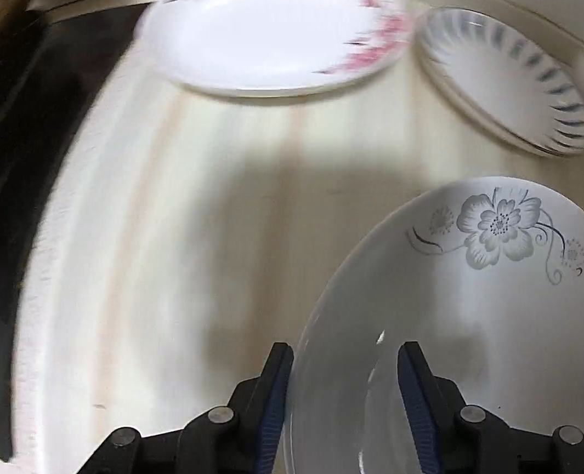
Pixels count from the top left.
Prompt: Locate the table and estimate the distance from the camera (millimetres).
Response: (232, 220), 184mm

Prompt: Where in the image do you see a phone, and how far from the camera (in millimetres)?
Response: not found

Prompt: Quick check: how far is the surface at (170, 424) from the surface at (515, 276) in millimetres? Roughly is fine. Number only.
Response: 188

